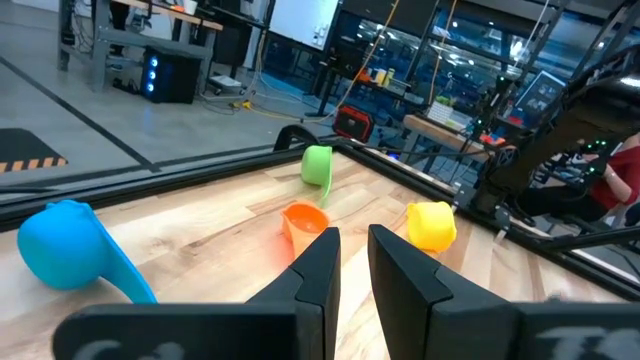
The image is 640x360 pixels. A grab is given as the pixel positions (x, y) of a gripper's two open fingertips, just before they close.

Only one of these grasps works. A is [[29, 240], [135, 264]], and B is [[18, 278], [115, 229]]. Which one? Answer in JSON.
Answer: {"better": "B", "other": "too_narrow"}

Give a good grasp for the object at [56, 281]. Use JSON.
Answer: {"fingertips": [[37, 285], [118, 228]]}

